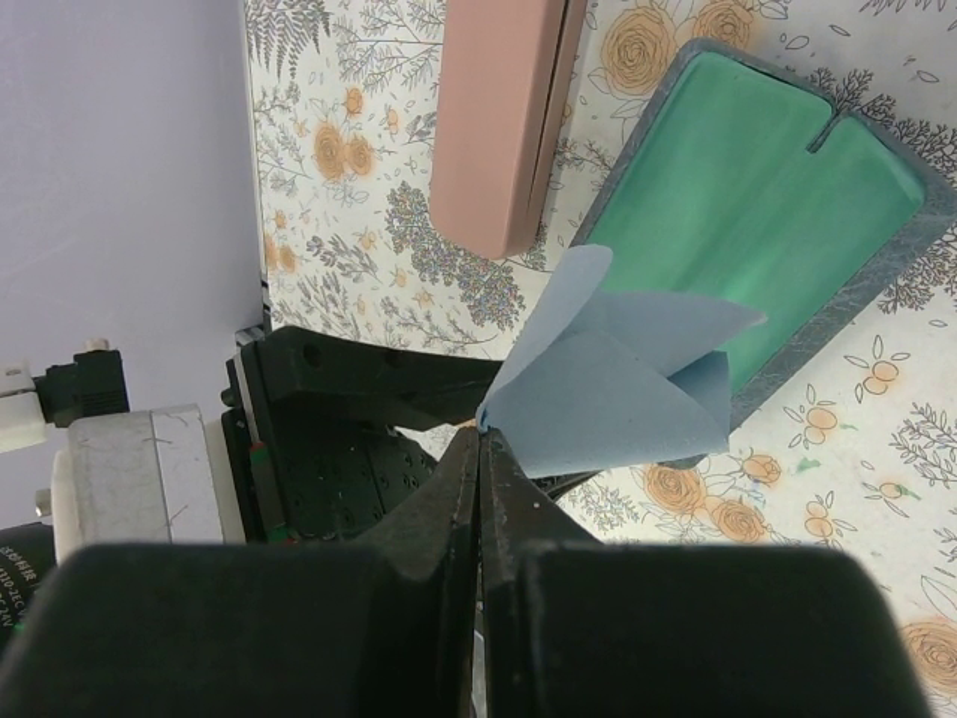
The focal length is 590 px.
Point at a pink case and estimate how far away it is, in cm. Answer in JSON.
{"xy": [506, 48], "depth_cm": 29.5}
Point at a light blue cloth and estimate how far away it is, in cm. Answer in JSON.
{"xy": [613, 380], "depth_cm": 17.6}
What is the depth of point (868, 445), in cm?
27.0
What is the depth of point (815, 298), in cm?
22.5
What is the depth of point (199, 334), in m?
0.694
